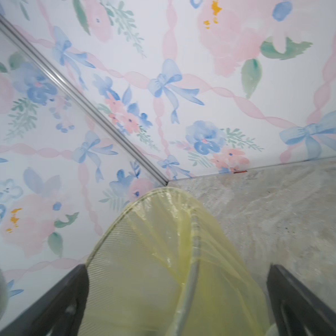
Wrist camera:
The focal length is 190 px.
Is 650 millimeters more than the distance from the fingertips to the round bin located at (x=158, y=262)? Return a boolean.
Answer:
True
